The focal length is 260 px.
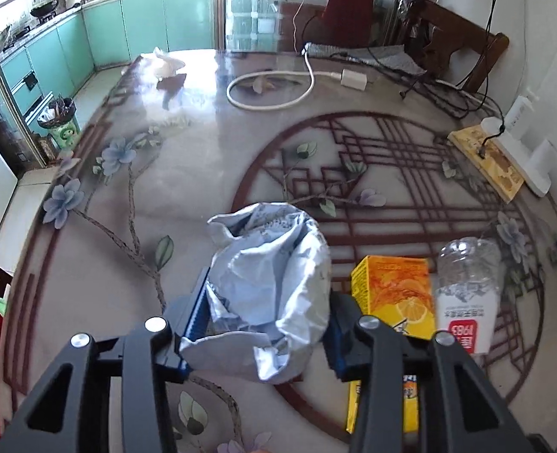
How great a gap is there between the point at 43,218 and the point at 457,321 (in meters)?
0.399

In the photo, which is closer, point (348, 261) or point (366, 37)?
point (348, 261)

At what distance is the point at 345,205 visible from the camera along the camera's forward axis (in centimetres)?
25.7

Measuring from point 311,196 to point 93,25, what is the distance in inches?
108.40

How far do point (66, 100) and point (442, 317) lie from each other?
194.5 centimetres

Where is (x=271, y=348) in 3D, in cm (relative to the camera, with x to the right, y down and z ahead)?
(-0.2, 3.7, 7.3)

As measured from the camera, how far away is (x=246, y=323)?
0.082 meters

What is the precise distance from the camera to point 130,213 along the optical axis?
0.227 m

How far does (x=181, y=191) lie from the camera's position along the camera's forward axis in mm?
246

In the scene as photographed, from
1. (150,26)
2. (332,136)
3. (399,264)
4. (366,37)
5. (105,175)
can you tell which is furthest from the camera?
(150,26)

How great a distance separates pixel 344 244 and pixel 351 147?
0.452 feet

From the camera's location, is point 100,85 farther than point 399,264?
Yes

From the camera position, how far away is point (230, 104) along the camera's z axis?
332mm

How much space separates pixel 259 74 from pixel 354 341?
1.401 ft

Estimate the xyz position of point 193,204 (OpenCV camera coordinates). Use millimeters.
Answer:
(-80, -20, 239)

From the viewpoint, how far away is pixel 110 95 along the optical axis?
0.335 m

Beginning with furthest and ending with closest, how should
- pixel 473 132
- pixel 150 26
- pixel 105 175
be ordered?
pixel 150 26 > pixel 473 132 > pixel 105 175

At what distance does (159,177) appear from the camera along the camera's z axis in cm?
25.3

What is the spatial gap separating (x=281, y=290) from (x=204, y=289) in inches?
1.17

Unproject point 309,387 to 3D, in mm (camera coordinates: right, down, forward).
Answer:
(24, 118, 166)

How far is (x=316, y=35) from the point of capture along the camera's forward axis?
0.767 metres

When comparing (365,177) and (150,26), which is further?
(150,26)

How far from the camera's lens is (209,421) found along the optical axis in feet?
0.475
